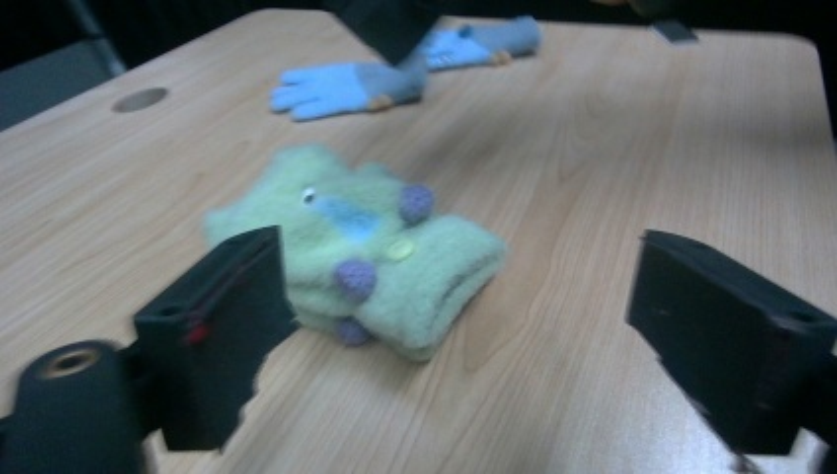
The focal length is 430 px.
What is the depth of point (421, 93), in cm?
32.3
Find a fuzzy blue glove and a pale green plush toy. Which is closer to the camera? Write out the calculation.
Fuzzy blue glove: at (484, 44), depth ≈ 36.7 cm
Pale green plush toy: at (391, 263), depth ≈ 16.7 cm
Compare the depths: 16.7 < 36.7
Closer to the camera: pale green plush toy
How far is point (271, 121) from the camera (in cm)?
33.6
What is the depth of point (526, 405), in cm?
15.3
